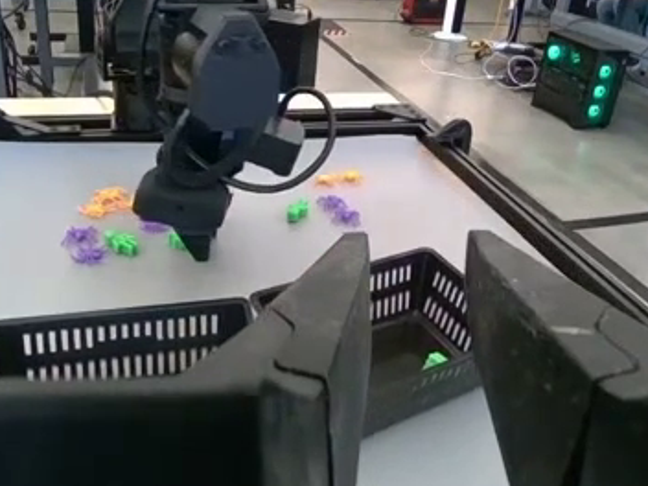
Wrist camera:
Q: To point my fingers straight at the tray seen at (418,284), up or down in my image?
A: down
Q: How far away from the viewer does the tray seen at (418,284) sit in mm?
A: about 470 mm
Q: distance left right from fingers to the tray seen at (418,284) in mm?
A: 36 mm right
